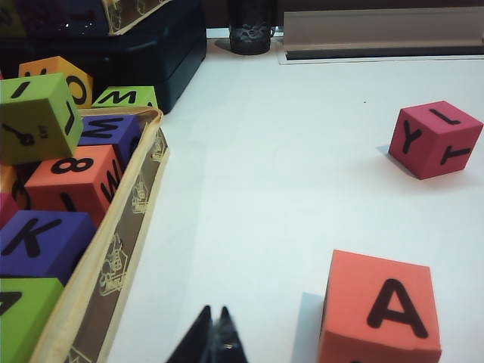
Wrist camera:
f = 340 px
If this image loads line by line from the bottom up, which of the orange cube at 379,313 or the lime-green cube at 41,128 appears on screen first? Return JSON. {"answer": "the orange cube"}
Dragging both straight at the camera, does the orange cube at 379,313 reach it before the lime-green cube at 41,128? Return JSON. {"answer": "yes"}
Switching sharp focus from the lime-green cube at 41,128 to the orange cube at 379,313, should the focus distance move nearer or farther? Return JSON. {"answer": "nearer"}
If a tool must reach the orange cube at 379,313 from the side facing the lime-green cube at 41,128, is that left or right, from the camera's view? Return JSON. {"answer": "left"}
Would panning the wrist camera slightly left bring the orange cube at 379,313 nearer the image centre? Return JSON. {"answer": "no"}
